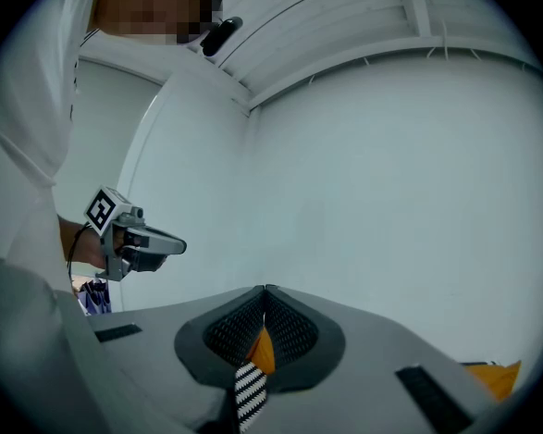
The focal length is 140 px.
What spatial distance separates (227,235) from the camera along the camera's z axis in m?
1.39

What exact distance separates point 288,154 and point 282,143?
13.9 centimetres

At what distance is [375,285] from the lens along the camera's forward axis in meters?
0.61

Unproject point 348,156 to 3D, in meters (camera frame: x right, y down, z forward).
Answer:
(0.493, -0.380, 0.791)

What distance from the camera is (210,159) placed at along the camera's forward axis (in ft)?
4.04

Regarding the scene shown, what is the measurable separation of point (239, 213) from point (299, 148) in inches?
32.07

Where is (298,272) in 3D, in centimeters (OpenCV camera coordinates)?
(18.2, 37.4, 90.1)

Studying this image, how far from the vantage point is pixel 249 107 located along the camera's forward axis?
150.9cm

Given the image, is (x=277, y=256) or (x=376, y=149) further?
(x=277, y=256)

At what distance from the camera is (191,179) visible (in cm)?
110.7

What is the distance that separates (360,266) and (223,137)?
1635 mm

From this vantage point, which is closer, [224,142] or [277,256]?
[277,256]

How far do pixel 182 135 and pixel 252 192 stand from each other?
845 millimetres

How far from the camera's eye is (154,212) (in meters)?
0.90

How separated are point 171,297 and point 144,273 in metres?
0.32

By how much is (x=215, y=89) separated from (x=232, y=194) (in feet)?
4.21

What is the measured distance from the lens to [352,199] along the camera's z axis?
754 millimetres

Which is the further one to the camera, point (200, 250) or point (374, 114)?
point (200, 250)

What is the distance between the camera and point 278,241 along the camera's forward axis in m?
1.03

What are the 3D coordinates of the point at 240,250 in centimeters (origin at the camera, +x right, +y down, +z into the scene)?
(-29.5, 31.6, 127.8)

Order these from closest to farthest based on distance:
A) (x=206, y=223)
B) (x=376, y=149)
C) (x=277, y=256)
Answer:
(x=376, y=149) → (x=277, y=256) → (x=206, y=223)

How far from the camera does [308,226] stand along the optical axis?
90.9 centimetres

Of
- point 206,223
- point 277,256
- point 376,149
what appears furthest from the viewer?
point 206,223
